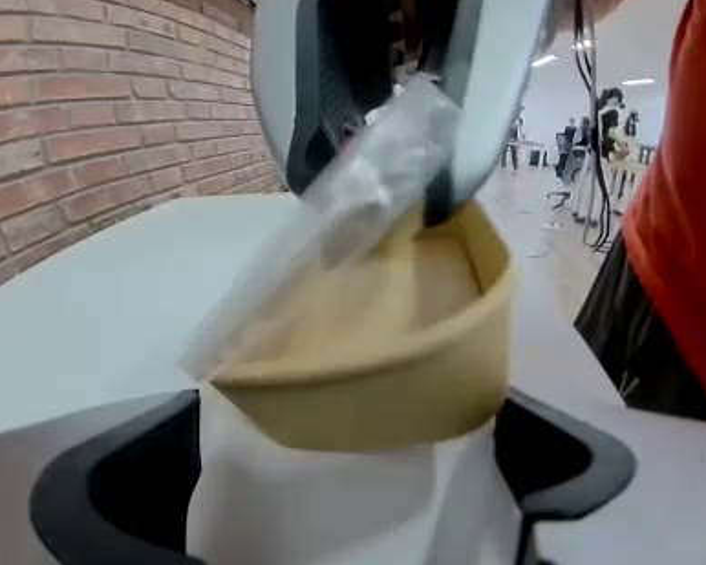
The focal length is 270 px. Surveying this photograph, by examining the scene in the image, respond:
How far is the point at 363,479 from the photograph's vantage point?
10.9 cm

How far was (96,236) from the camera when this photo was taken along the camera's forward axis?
0.365 meters

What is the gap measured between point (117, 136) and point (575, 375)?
84.3 centimetres

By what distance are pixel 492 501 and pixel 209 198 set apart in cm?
64.7

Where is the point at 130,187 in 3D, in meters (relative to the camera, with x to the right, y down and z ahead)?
(-0.533, -0.219, 0.530)

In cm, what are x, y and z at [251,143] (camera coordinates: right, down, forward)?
(-44.0, -59.6, 106.2)

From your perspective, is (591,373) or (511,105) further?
(591,373)

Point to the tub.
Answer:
(377, 359)

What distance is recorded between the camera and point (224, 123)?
855 mm

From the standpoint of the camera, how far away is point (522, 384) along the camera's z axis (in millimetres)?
142

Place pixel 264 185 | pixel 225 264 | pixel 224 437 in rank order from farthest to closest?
pixel 264 185
pixel 225 264
pixel 224 437

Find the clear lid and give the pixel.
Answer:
[331,211]

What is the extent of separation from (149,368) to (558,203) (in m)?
4.189

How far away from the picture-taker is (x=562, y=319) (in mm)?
189

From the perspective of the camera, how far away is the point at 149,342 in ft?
0.550

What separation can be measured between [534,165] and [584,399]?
511.9 cm

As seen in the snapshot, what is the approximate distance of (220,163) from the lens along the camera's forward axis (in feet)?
2.863

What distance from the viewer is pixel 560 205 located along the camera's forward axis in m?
3.048

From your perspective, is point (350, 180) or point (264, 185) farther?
point (264, 185)
